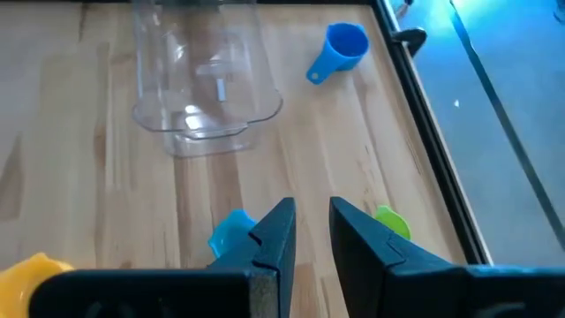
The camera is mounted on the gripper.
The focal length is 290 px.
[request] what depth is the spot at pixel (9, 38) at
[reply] About 428 millimetres.
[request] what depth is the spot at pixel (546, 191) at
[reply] About 1642 millimetres.
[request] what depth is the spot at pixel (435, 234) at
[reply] About 440 millimetres.
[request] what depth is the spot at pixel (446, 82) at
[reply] About 1802 millimetres.
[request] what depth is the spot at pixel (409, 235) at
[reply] About 395 millimetres.
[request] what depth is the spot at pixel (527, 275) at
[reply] About 35 millimetres.
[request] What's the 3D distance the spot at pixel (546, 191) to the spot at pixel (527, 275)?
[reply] About 2185 millimetres.
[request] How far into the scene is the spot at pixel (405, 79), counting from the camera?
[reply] About 531 millimetres.
